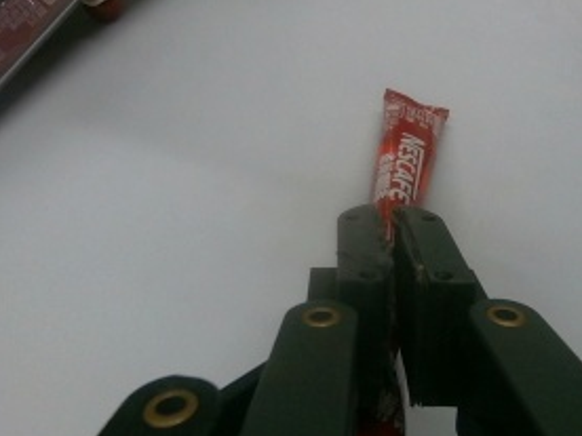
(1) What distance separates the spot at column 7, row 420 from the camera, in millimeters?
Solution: 126 millimeters.
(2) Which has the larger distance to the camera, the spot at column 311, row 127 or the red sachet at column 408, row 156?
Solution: The spot at column 311, row 127.
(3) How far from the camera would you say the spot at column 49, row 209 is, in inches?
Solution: 6.5 inches.
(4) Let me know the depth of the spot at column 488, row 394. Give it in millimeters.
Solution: 62 millimeters.
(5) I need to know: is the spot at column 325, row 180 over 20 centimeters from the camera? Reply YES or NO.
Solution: NO.
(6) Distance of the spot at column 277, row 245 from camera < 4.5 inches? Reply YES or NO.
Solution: NO.
